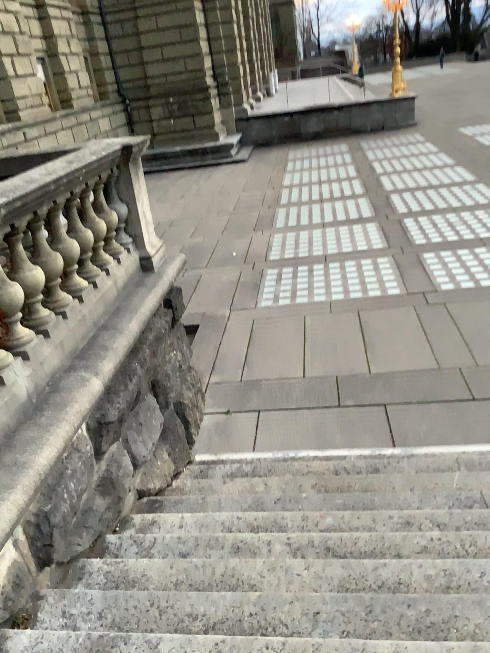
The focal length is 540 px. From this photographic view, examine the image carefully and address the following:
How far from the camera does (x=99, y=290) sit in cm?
391

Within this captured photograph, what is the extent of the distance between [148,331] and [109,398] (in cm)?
76

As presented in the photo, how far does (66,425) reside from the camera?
276 cm

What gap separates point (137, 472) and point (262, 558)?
1477mm

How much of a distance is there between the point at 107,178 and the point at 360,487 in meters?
3.07

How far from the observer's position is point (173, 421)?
15.4ft

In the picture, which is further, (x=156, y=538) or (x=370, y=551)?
(x=156, y=538)

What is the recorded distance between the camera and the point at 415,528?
9.99ft

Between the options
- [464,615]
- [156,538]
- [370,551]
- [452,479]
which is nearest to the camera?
[464,615]

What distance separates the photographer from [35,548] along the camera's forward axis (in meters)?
2.56

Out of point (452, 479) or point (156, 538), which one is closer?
point (156, 538)

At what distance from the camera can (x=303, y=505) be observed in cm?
355

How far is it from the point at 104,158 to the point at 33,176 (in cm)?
88

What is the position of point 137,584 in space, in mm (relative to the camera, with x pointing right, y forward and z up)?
(-510, 2602, -1275)

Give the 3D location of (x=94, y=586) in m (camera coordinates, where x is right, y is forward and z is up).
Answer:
(-0.72, 2.59, -1.28)

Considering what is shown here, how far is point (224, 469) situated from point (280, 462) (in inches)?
19.8

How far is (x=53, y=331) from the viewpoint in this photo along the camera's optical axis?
3.23 meters

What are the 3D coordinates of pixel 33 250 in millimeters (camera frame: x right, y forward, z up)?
(-1224, 3141, 403)

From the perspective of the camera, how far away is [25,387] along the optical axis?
112 inches

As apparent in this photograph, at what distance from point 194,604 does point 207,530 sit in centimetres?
85

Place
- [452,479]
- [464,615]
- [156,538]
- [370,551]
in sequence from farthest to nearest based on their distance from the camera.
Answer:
[452,479] → [156,538] → [370,551] → [464,615]

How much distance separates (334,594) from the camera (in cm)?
237
